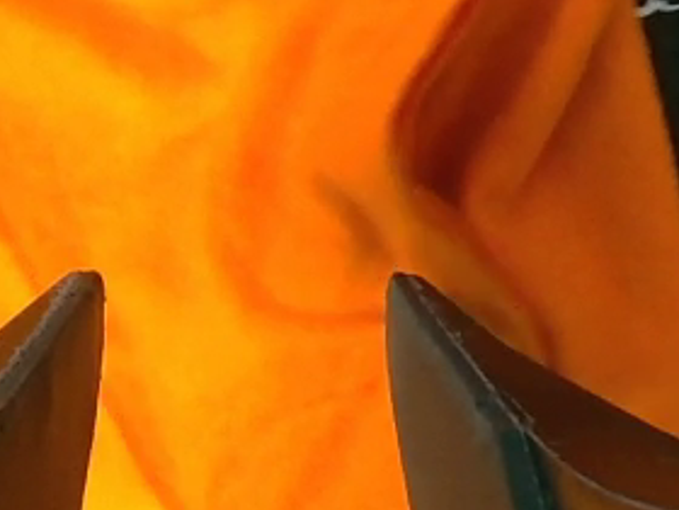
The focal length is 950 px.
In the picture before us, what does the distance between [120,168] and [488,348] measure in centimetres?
9.3

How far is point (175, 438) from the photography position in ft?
0.613

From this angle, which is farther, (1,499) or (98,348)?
(98,348)

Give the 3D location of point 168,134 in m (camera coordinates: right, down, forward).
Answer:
(-0.032, -0.022, 0.172)

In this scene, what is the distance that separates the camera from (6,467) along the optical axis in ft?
0.302

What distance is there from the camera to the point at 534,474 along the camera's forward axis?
81 mm

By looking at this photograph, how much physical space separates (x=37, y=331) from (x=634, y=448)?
70 millimetres

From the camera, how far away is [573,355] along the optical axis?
14.9 cm

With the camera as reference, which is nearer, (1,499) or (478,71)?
(1,499)

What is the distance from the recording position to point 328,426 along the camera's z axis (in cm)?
17.5

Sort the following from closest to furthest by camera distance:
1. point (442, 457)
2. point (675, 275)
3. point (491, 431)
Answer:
point (491, 431) → point (442, 457) → point (675, 275)

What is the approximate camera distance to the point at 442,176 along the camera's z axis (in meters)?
0.153

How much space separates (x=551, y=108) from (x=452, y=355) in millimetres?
50

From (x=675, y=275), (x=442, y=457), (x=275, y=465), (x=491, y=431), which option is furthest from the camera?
(x=275, y=465)

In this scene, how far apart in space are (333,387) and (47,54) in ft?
0.282

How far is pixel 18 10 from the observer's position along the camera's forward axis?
184 millimetres

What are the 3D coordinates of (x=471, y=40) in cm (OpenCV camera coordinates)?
(2.0, -3.3, 14.4)

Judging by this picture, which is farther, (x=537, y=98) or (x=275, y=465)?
(x=275, y=465)

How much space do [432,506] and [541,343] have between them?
3.9 cm

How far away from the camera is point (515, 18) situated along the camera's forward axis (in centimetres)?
14.1

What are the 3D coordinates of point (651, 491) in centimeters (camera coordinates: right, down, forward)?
(2.2, 1.7, 7.2)

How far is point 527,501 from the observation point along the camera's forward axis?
8.0 centimetres

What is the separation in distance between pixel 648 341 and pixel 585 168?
0.088 ft
